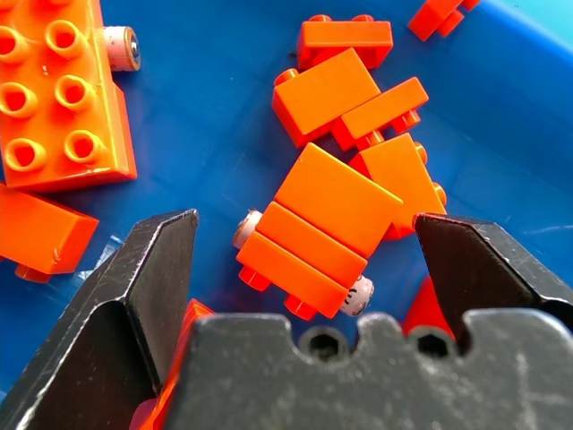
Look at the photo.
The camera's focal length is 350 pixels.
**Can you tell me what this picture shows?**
Orange toy bricks, some with small pale cylinders sticking out beside them, lie on a blue surface with a dark gripper's jaws in the foreground.

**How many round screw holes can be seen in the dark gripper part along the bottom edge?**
Two screw holes

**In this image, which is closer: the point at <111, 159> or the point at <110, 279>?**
the point at <110, 279>

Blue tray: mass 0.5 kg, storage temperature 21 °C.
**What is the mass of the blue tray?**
0.5 kg

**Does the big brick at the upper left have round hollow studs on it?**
Yes, the big brick at the upper left has round hollow studs.

